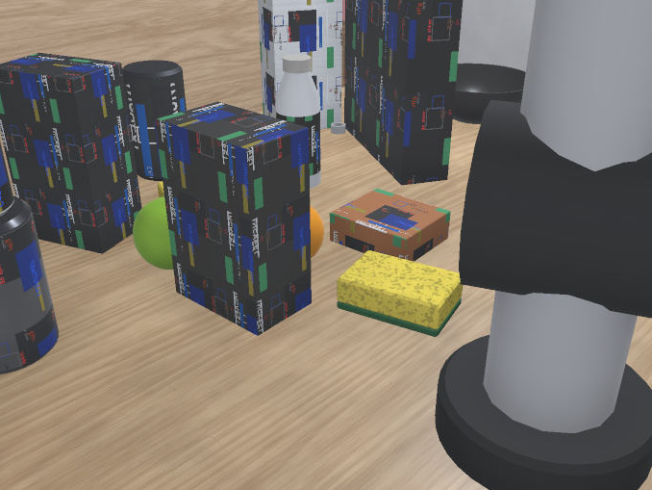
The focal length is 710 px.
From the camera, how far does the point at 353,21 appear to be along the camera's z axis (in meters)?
0.879

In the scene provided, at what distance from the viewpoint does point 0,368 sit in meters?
0.493

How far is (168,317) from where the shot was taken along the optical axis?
1.847 feet

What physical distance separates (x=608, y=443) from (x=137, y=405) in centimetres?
29.4

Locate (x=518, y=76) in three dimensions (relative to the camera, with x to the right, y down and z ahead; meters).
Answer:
(0.282, -0.246, 1.030)

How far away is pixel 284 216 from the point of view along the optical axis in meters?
0.518

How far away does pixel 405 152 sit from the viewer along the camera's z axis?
0.778 meters

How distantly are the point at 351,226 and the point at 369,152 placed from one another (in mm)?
255

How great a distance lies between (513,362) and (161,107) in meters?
0.516

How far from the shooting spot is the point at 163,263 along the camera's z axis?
1.984 feet

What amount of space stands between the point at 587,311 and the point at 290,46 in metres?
0.641

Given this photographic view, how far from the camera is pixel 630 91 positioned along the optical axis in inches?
12.21

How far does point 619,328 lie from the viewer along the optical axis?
366mm

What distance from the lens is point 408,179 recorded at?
0.795 m

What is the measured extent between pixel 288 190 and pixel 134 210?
0.234 meters

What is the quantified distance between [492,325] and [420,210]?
0.892 feet

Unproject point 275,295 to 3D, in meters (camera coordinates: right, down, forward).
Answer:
(-0.038, 0.038, 0.539)

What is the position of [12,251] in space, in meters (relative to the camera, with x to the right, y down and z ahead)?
(-0.205, 0.004, 0.468)
